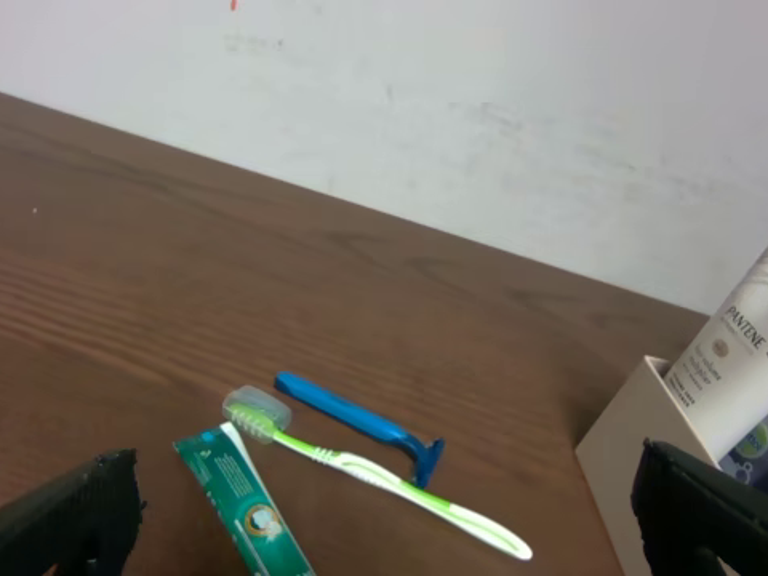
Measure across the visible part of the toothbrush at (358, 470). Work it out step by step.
True size: about 18.6 cm
Opposite edges: (226, 410), (530, 549)
Apparent size = sqrt((530 - 226)^2 + (549 - 410)^2) = 334 px
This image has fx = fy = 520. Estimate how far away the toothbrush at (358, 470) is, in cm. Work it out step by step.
Depth = focal length * true size / apparent size = 520 * 18.6 / 334 = 29.0 cm
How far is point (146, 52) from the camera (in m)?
0.551
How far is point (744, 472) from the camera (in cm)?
28.8
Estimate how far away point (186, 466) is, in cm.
27.2
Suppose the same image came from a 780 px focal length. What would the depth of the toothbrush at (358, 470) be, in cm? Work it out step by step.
Depth = focal length * true size / apparent size = 780 * 18.6 / 334 = 43.4 cm
